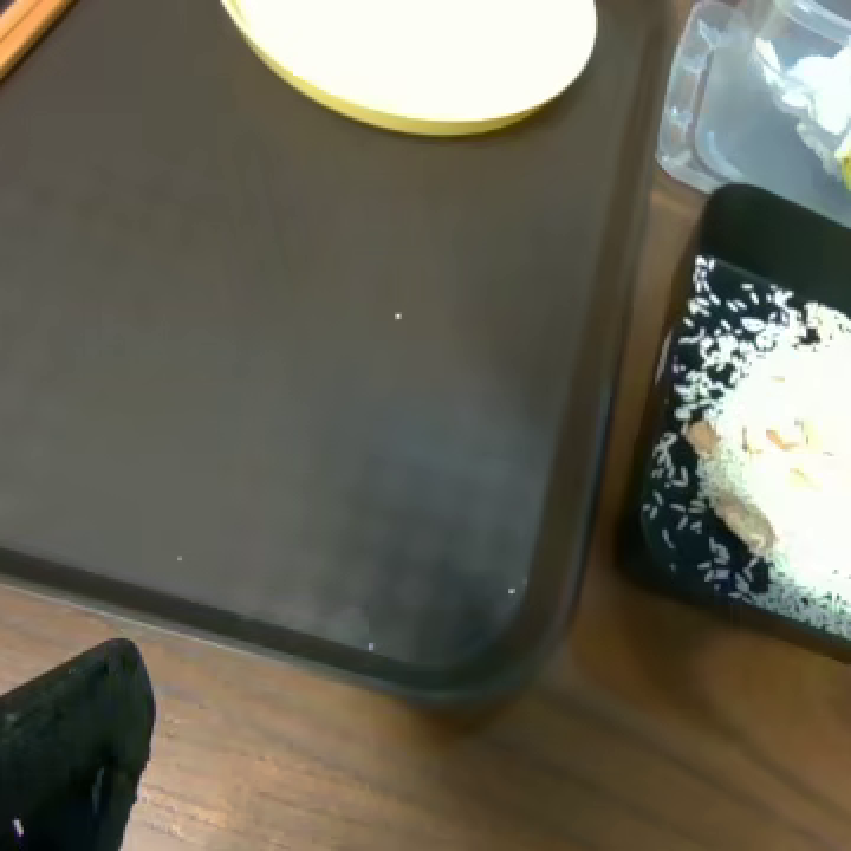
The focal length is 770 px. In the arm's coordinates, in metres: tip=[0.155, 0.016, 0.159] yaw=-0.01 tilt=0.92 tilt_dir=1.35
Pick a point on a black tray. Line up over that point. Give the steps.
Black tray: at (192, 369)
Where the gripper would land: (374, 762)
Gap right in the image ≈ -0.076 m
Gap up in the image ≈ 0.129 m
Image right, in the arm's axes = (cos(yaw), sin(yaw)) = (cos(-0.01), sin(-0.01)) = (1.000, -0.010)
Image up, in the arm's axes = (-sin(yaw), cos(yaw)) = (0.010, 1.000)
Move = gap right * image right + gap up * image up = -0.076 * (1.000, -0.010) + 0.129 * (0.010, 1.000) = (-0.075, 0.130) m
Goal = tip + move = (0.155, 0.016) + (-0.075, 0.130) = (0.080, 0.146) m
Distance to move = sqrt((-0.075)^2 + 0.130^2) = 0.150 m
Lined up to begin with (within 0.02 m)? 0.150 >= 0.02, so no
